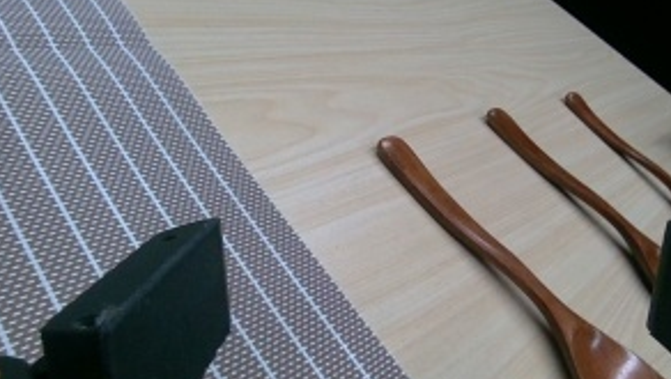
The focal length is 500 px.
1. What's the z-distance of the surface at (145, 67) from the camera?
22.2 centimetres
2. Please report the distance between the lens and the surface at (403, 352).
16.5 centimetres
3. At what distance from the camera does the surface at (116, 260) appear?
15.5 centimetres
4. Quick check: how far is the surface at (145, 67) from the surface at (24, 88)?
4.6 centimetres
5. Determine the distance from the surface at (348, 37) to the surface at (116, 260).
20.6 centimetres
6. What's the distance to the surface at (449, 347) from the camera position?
17.2 centimetres
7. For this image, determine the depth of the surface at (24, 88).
19.0 centimetres
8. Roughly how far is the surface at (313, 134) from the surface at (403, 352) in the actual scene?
10.9 centimetres
